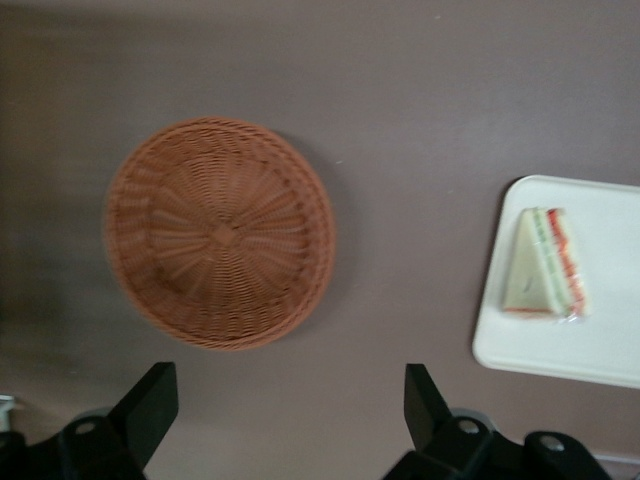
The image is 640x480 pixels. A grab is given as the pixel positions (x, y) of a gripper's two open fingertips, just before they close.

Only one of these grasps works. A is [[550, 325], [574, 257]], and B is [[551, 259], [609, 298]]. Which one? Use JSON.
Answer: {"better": "A", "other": "slips"}

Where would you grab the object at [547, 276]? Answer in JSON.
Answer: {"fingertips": [[532, 292], [588, 290]]}

